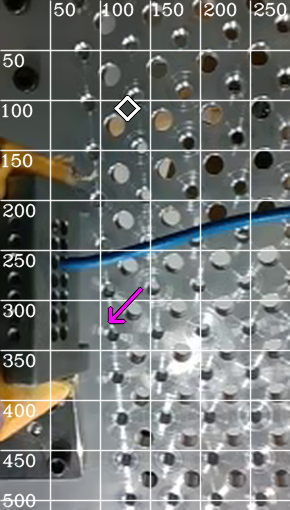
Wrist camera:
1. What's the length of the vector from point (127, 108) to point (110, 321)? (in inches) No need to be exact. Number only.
4
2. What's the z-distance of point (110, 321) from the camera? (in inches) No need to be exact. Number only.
10
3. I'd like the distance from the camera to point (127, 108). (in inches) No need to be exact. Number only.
9
